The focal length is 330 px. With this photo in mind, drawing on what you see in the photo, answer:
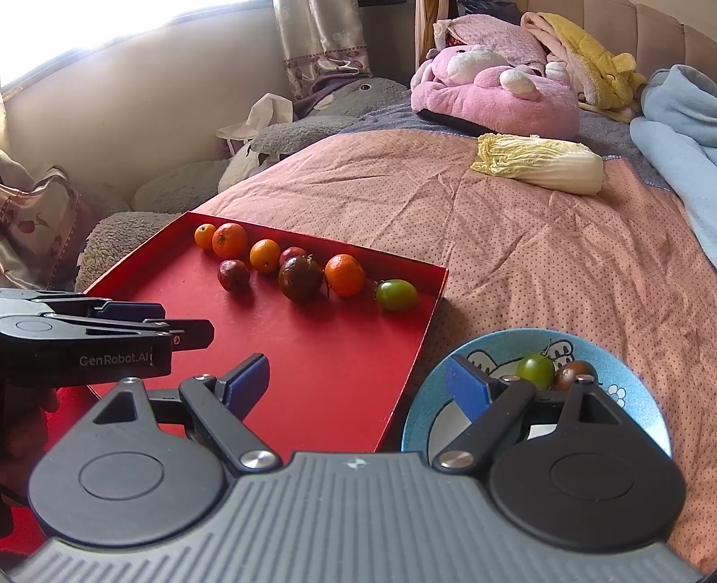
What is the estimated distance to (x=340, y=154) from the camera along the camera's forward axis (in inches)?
21.14

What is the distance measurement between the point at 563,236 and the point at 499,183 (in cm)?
13.4

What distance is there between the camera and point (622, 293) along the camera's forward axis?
0.884 feet

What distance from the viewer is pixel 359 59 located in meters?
1.310

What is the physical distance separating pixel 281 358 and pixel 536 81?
25.20 inches

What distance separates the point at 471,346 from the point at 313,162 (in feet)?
1.350

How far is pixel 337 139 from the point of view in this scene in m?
0.616

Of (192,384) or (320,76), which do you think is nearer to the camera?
(192,384)

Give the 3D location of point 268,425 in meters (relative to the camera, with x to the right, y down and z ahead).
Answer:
(-0.063, 0.102, 0.217)

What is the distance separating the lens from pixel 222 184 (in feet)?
3.352

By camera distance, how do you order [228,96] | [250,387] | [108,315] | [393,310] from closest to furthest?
[250,387], [108,315], [393,310], [228,96]

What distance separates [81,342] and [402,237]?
32.3 centimetres

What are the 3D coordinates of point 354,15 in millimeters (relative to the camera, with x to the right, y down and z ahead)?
(-14, -1221, 1188)

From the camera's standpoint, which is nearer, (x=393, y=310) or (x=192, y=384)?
(x=192, y=384)

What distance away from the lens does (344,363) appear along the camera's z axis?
0.255 metres

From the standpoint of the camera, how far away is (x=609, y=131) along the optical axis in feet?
2.228

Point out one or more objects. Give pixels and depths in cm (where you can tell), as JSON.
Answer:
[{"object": "blue cartoon bowl", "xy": [636, 403]}, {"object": "brown tomato", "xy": [573, 371]}, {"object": "green tomato", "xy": [534, 371], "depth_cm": 21.2}]

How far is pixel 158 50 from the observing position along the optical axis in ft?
2.882
